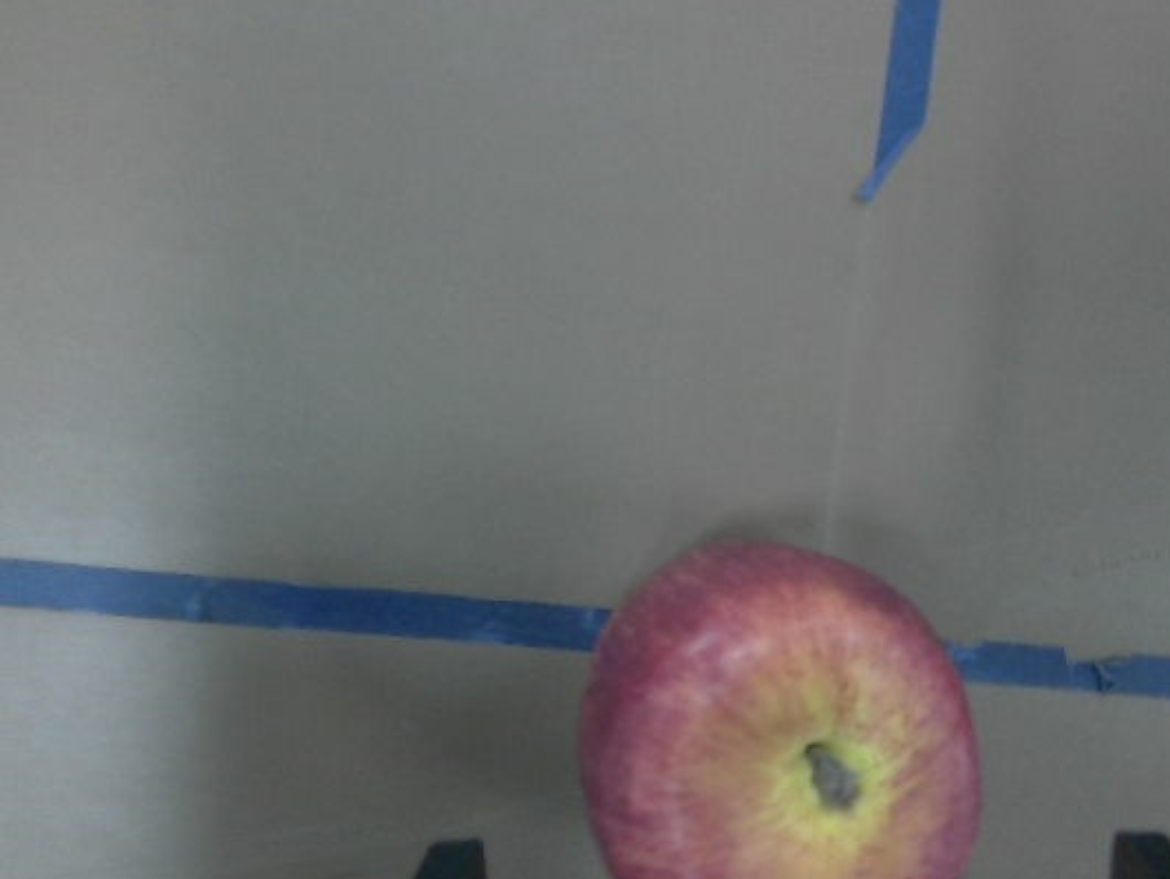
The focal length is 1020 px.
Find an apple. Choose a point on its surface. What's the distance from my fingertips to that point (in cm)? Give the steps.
Where the fingertips would meet: pixel (791, 859), depth ≈ 16.0 cm
Apple: pixel (782, 776), depth ≈ 16.5 cm
Ahead = object depth − fingertip depth = 16.5 − 16.0 = 0.5 cm
Right of the fingertips ≈ -0.1 cm
Down from the fingertips ≈ -1.2 cm
Distance = √(ahead² + right² + down²) = √(0.5² + (-0.1)² + (-1.2)²) = 1.3 cm
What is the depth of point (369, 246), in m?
0.210
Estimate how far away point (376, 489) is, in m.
0.215
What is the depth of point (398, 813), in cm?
22.2
